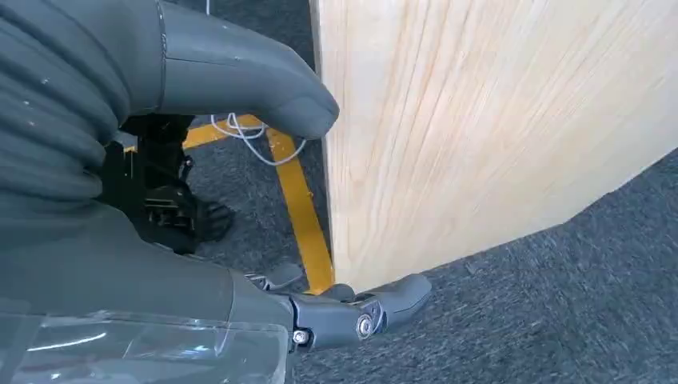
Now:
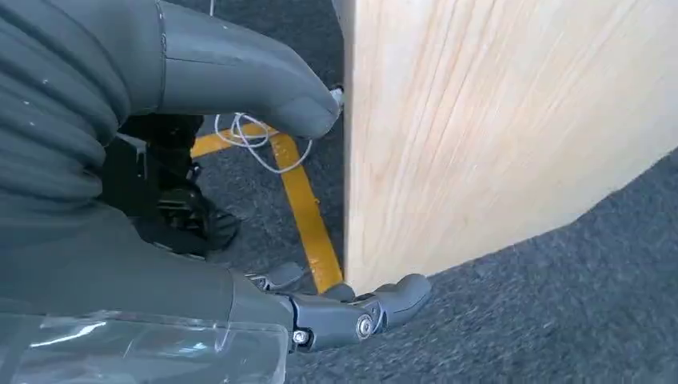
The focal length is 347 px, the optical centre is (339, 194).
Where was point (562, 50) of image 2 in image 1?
[545, 58]
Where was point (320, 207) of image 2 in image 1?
[313, 201]
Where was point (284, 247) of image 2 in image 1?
[277, 240]
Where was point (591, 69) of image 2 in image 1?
[576, 76]
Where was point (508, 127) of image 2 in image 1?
[492, 132]
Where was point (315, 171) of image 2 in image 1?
[310, 164]
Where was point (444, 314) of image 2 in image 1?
[433, 310]
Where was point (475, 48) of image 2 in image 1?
[451, 56]
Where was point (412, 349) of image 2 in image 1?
[401, 343]
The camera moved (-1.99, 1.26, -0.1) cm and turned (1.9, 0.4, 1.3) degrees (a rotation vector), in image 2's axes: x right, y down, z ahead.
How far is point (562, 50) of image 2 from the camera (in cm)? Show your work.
Same point in image 1: (545, 58)
Lens distortion: small
Without the rotation = (545, 58) rotated by (-1.9, -0.4, -1.3) degrees = (536, 67)
Parallax in x = 536 - 562 = -26 px
Pixels from centre = 536 - 339 = 197 px
Depth = (focal length · move right - pixels from centre · move ahead) / parallax = (347 · (-1.99) - 197 · (-0.1)) / (-26) = (-690.53 - (-19.7)) / (-26) = -670.83 / (-26) = 25.8 cm
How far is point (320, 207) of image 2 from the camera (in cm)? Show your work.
Same point in image 1: (313, 201)
Lens distortion: small
Without the rotation = (313, 201) rotated by (-1.9, -0.4, -1.3) degrees = (311, 213)
Parallax in x = 311 - 320 = -9 px, too small to triangulate
Estimated depth ≈ 81.9 cm
